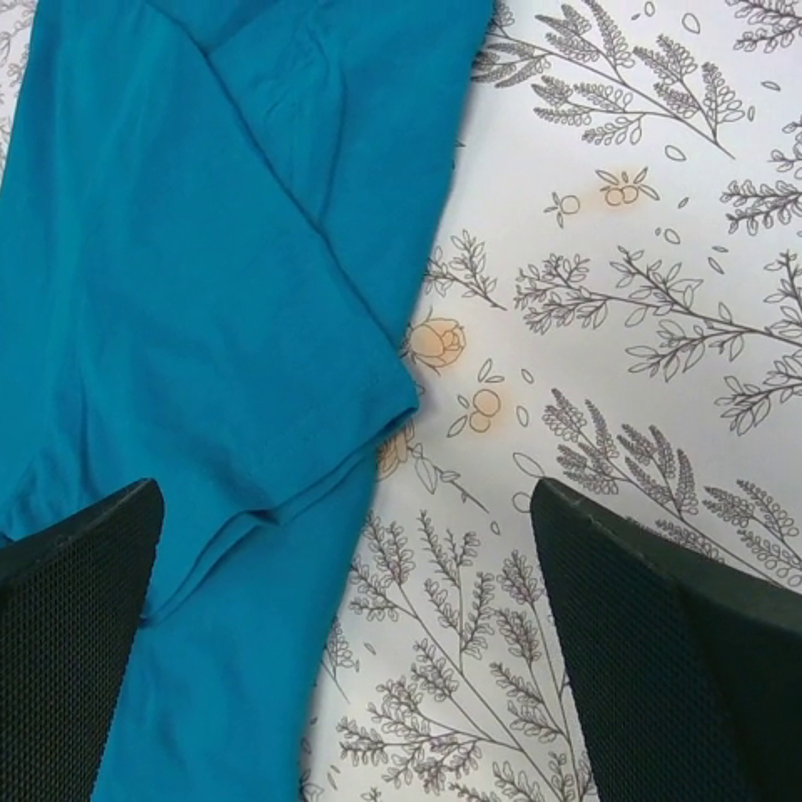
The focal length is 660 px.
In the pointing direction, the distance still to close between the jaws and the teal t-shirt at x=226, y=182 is 14 centimetres.
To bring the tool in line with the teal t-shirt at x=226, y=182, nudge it left.
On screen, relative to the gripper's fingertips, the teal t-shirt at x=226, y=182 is higher.
